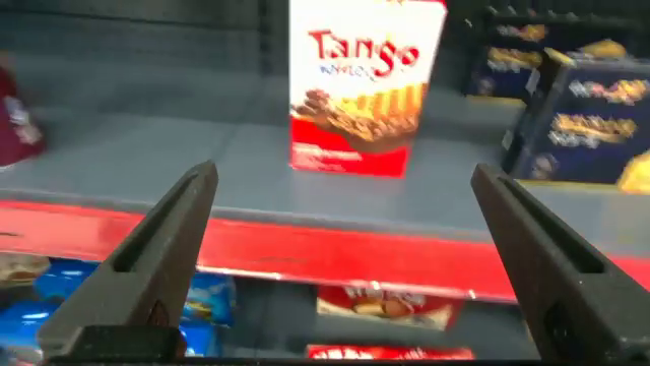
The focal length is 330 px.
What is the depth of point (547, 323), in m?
0.081
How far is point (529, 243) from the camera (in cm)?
8.9
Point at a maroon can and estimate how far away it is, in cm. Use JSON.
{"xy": [21, 136], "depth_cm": 27.9}
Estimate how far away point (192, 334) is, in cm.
45.0
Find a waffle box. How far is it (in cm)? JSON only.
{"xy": [364, 41], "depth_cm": 24.2}
